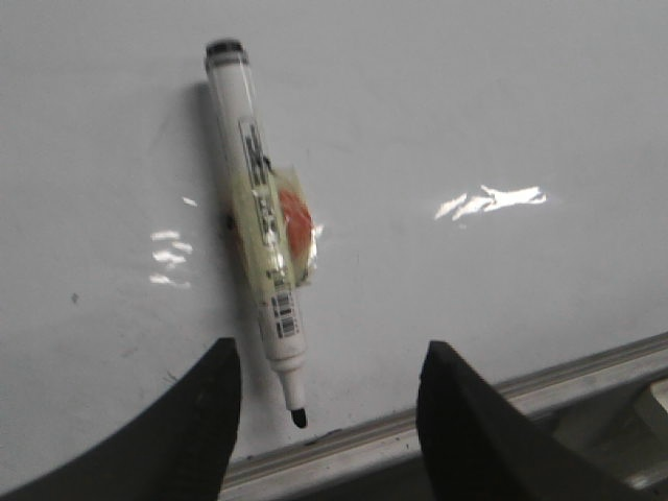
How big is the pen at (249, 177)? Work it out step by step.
True size: about 13.8 cm
Edges: (219, 41), (305, 425)
Size in pixels = sqrt((305 - 219)^2 + (425 - 41)^2) = 394 px
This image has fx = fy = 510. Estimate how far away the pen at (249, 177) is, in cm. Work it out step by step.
Depth = focal length * true size / size in pixels = 510 * 13.8 / 394 = 17.9 cm
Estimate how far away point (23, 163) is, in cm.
16.8
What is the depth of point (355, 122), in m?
0.214
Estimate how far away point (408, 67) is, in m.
0.224
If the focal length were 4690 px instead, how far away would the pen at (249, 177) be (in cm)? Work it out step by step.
Depth = focal length * true size / size in pixels = 4690 * 13.8 / 394 = 164.3 cm
